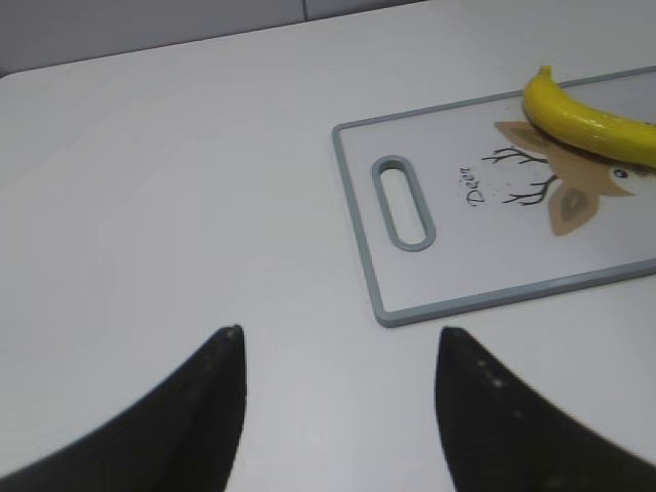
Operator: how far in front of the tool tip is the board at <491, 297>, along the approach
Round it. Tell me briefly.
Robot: That'd be 24 centimeters.
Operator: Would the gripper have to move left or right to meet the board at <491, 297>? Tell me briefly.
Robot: Right for the board at <491, 297>.
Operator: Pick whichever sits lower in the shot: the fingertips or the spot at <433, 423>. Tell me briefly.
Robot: In the shot, the spot at <433, 423> appears lower than the fingertips.
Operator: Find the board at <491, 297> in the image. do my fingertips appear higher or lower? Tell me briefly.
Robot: The fingertips are lower in the image.
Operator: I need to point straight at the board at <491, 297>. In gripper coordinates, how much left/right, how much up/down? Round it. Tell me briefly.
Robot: The gripper should go 12 centimeters right and 11 centimeters down.
